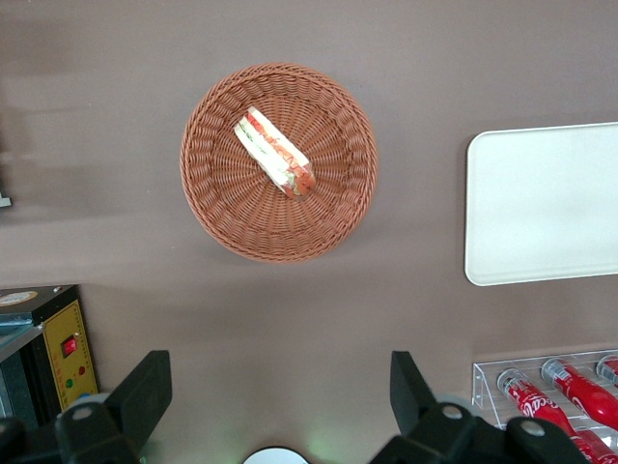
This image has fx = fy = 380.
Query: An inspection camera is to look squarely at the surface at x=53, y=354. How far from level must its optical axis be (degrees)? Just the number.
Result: 3
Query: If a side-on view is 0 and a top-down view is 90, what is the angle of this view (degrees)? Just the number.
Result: 78
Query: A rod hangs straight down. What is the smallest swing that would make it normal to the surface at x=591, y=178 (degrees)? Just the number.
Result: 0
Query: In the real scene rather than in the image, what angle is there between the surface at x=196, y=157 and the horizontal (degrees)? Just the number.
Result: 62
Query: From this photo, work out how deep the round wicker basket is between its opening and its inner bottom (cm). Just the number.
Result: 4.8
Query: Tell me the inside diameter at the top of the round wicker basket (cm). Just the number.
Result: 27.3
